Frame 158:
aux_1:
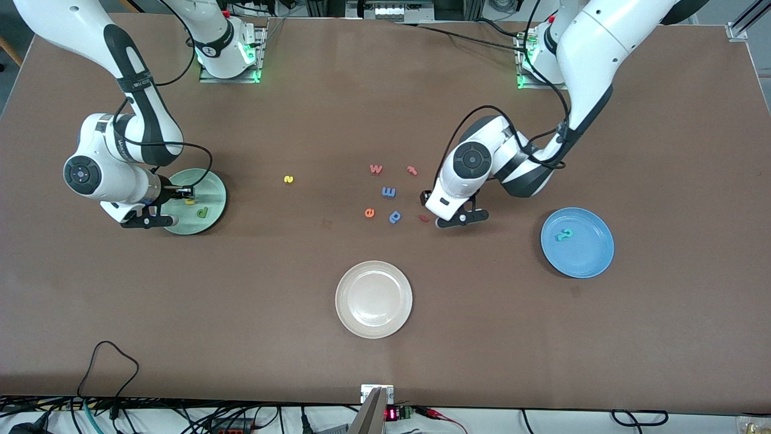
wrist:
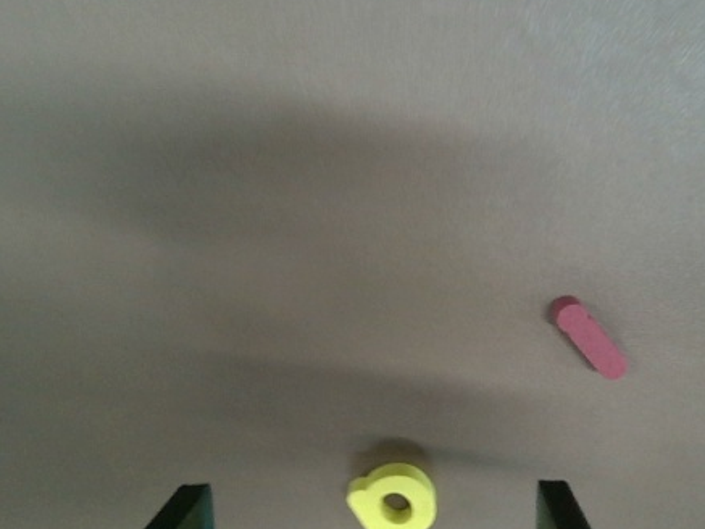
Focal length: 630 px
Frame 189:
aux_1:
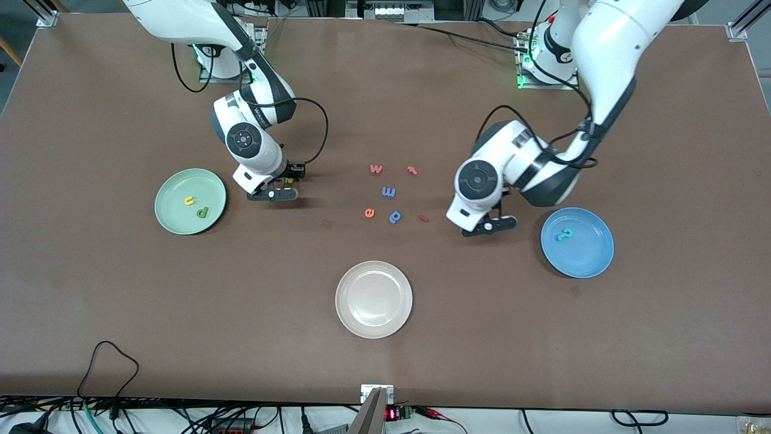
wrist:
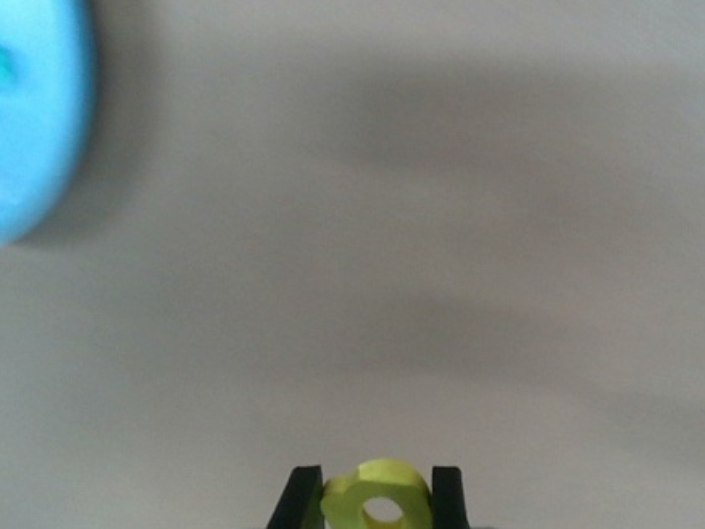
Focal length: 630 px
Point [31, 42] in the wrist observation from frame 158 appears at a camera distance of 18.0 cm.
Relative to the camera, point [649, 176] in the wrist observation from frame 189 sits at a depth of 19.8 cm.
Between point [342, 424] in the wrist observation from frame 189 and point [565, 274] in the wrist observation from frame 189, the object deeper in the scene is point [342, 424] in the wrist observation from frame 189.
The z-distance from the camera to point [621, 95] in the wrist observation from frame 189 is 19.3 cm.
